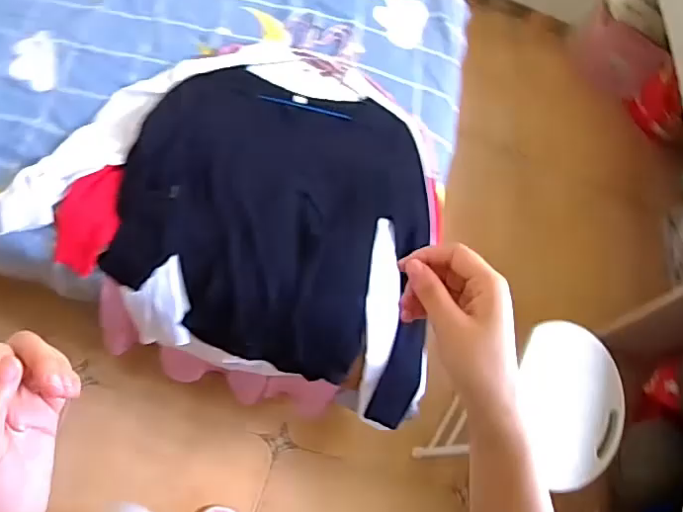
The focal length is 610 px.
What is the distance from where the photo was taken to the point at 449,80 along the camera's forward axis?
1.321 metres

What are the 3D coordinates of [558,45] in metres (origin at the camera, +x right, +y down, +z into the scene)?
(0.807, -0.704, 1.959)

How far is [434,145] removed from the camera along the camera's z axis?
123.4 centimetres

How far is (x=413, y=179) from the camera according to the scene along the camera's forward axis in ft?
3.794

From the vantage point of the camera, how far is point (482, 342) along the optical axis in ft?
1.338

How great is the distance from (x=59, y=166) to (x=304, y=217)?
454mm

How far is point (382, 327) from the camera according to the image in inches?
40.65

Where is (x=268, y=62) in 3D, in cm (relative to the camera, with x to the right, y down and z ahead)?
(-13.3, -38.7, 117.9)

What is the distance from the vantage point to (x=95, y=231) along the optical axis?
38.91 inches

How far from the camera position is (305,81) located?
3.861 feet

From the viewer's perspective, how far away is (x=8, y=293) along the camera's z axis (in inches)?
55.34

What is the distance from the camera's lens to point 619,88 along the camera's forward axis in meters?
2.112

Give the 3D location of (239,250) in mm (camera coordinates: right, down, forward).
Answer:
(-172, -9, 1020)

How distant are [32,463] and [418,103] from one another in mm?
1101
